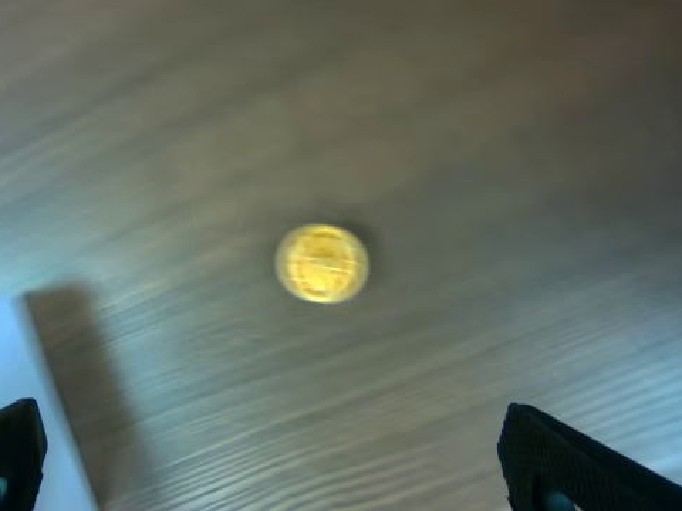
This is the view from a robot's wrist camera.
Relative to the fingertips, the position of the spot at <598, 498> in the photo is lower.
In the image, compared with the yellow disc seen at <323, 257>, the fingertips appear lower.
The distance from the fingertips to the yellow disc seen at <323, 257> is 212 mm.
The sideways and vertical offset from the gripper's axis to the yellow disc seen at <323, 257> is 30 mm right and 56 mm down.
